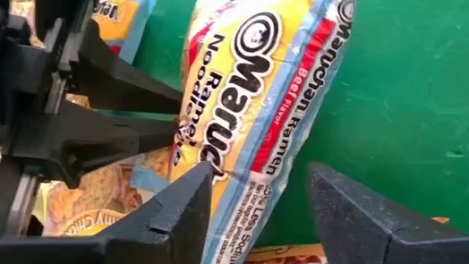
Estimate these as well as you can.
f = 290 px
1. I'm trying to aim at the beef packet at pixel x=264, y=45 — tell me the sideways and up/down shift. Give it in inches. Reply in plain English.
You point straight at the beef packet at pixel x=264, y=45 after moving 0.0 inches to the left and 1.8 inches up.
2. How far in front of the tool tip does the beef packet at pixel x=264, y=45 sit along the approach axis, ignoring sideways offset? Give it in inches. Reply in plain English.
The approach-axis offset between the TCP and the beef packet at pixel x=264, y=45 is 0.7 inches.
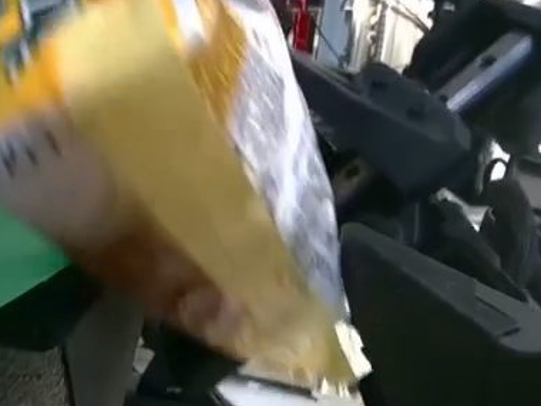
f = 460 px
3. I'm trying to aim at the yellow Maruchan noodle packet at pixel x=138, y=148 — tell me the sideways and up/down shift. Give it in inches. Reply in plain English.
You point straight at the yellow Maruchan noodle packet at pixel x=138, y=148 after moving 0.7 inches to the left and 1.4 inches up.
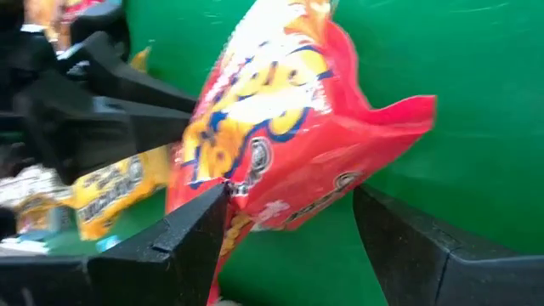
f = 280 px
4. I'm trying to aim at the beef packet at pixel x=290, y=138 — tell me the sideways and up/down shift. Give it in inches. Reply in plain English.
You point straight at the beef packet at pixel x=290, y=138 after moving 0.2 inches to the left and 1.2 inches up.
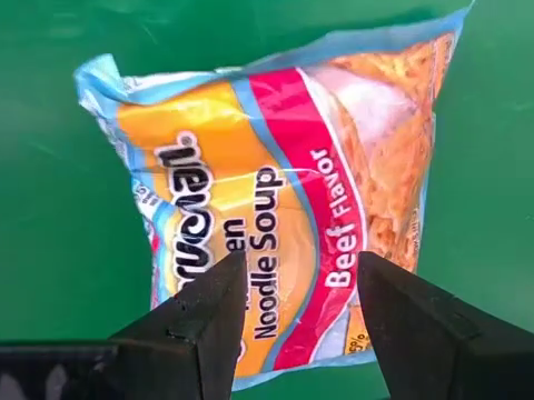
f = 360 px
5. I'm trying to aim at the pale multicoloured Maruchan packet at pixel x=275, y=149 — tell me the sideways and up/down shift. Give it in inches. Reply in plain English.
You point straight at the pale multicoloured Maruchan packet at pixel x=275, y=149 after moving 0.3 inches to the left and 1.4 inches up.
